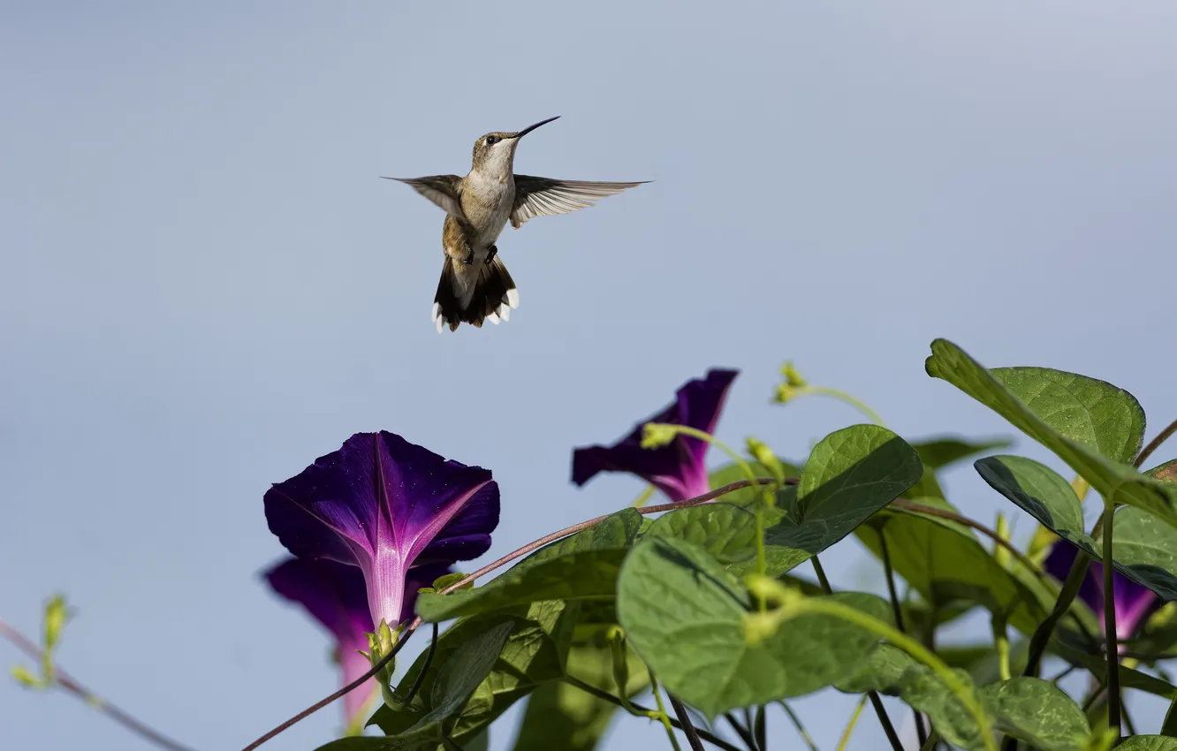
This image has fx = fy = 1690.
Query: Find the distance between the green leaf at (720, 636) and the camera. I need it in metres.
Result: Somewhere near 0.417 m.
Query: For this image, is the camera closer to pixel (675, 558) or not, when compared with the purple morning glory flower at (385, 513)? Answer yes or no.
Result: yes
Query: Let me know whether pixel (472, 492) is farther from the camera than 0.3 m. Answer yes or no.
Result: yes
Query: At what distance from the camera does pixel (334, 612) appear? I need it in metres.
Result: Its depth is about 0.627 m.
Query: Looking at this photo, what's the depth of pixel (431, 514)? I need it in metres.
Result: Approximately 0.556 m.
